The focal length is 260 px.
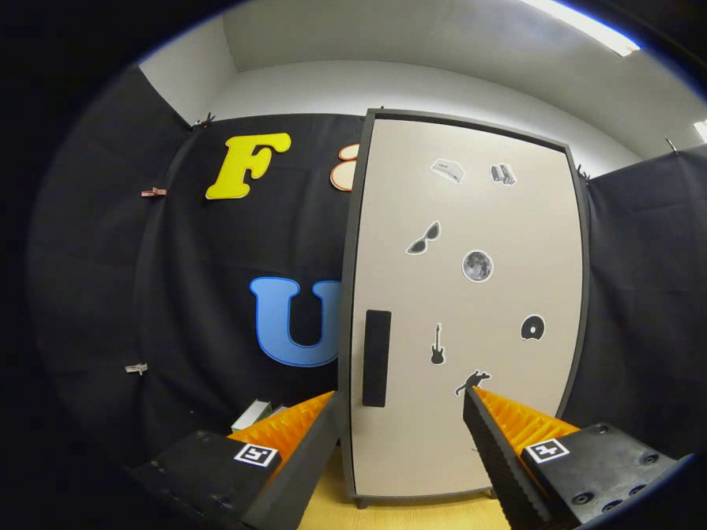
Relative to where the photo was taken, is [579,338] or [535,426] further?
[579,338]

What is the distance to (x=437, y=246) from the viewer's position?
0.316 meters

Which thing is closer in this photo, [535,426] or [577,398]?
[535,426]

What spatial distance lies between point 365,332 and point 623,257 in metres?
0.999

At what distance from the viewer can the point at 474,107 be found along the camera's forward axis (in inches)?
40.90

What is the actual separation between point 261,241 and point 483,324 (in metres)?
0.730

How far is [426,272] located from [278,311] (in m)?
0.585

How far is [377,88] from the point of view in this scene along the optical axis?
3.267ft

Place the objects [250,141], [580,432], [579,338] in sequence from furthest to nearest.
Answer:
[250,141]
[579,338]
[580,432]

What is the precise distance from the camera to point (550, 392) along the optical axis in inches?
10.70

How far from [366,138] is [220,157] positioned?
0.841m

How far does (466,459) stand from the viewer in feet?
0.927

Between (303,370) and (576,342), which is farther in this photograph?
(303,370)

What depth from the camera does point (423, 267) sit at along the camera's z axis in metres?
0.316

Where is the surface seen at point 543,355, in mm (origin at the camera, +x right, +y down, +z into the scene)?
(272, 151, 283)

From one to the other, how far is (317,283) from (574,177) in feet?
2.385

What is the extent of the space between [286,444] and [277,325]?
727 mm

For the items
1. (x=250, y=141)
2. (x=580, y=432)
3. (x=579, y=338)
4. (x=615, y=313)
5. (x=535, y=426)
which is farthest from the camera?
(x=250, y=141)

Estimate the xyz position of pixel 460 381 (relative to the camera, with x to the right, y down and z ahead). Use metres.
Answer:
(0.139, 0.182, 0.298)

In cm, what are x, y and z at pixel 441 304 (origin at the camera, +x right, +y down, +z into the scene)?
(11.0, 5.7, 31.0)

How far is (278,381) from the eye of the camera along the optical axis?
2.397 feet

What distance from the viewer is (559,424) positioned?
6.4 centimetres

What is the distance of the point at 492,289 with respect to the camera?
30.3 cm
